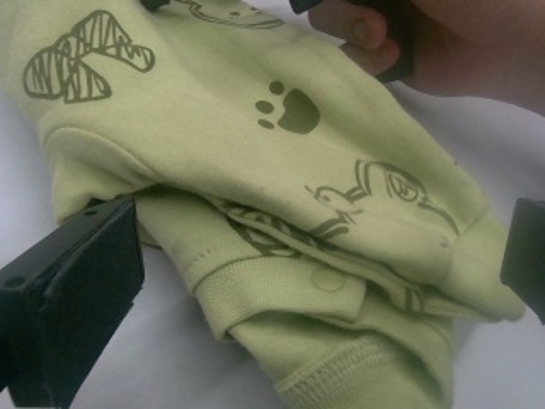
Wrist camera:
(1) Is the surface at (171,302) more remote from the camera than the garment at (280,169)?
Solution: yes
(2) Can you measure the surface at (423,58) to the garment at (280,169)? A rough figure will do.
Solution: roughly 15 cm
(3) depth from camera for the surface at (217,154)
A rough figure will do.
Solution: roughly 10 cm
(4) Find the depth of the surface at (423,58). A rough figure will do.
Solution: roughly 20 cm
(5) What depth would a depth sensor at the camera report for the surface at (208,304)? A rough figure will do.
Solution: roughly 9 cm
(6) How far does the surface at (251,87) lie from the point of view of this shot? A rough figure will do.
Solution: roughly 13 cm
